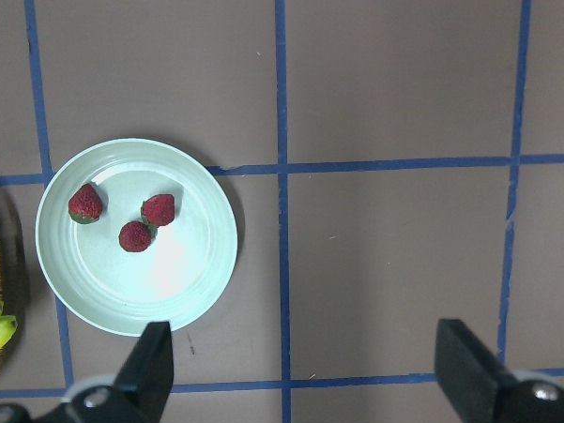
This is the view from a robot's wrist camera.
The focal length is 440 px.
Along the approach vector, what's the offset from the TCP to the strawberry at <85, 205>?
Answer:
Estimated 265 millimeters.
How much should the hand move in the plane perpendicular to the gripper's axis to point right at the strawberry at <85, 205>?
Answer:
About 196 millimeters left and 1 millimeter up.
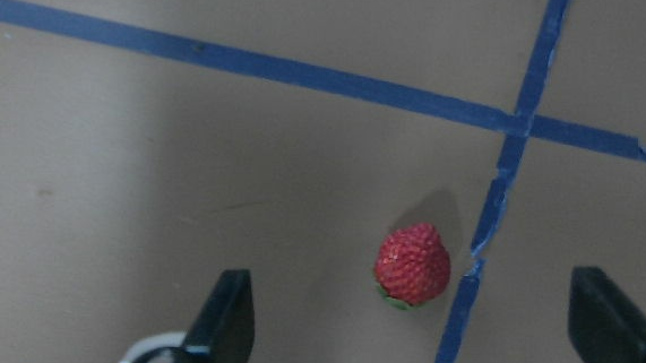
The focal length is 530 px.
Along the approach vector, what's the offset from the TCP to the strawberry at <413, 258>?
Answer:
Estimated 50 millimeters.
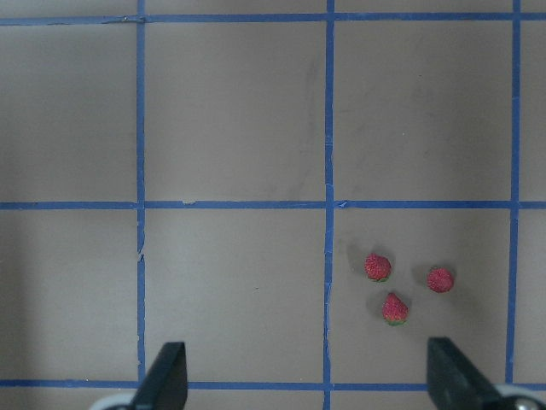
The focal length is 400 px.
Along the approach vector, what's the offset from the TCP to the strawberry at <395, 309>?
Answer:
Estimated 320 millimeters.
